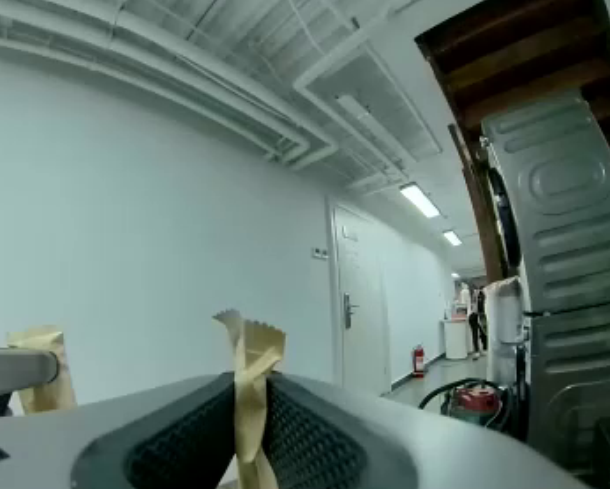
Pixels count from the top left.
Question: Please identify which of the surface at column 321, row 101 and the surface at column 416, row 320 is nearest the camera.
(A) the surface at column 416, row 320 (B) the surface at column 321, row 101
Answer: (B) the surface at column 321, row 101

Question: Which has more distance from the camera: the surface at column 295, row 168 or the surface at column 406, row 251?
(A) the surface at column 295, row 168 (B) the surface at column 406, row 251
Answer: (B) the surface at column 406, row 251

Question: From where this photo was taken, how far away is the surface at column 108, row 16?
(A) 0.45 metres (B) 0.25 metres (C) 0.80 metres
Answer: (C) 0.80 metres

Question: Please verify whether the lens is less than 1 metre from the surface at column 330, row 170.
(A) No (B) Yes
Answer: (A) No

Question: distance from the surface at column 330, row 170 to the surface at column 295, row 168?
(A) 1.73 metres (B) 1.00 metres (C) 3.00 metres (D) 0.58 metres
Answer: (D) 0.58 metres

Question: Can you tell how far the surface at column 312, row 195 is from the camera?
(A) 2.47 metres (B) 1.32 metres
Answer: (A) 2.47 metres

